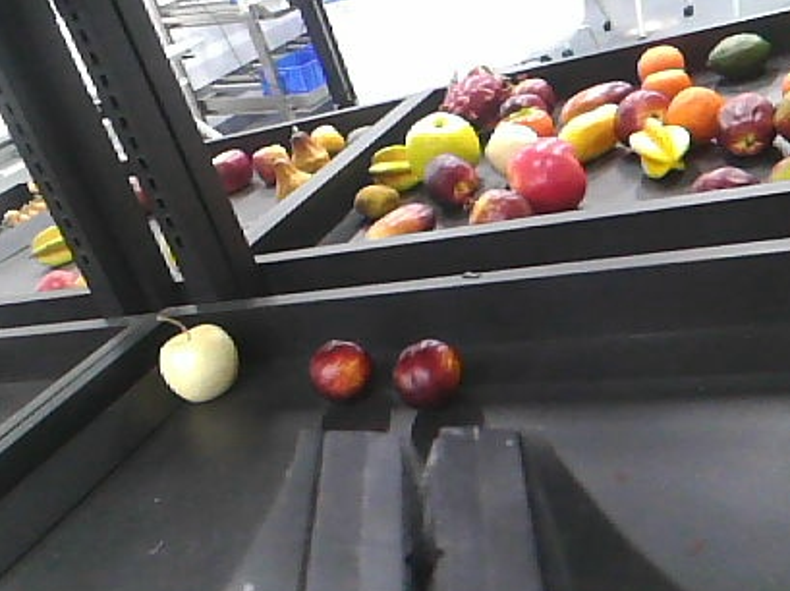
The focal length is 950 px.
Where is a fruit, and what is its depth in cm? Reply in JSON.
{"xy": [427, 371], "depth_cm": 84.0}
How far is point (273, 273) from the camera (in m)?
1.171
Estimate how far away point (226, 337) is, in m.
1.039
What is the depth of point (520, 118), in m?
1.394
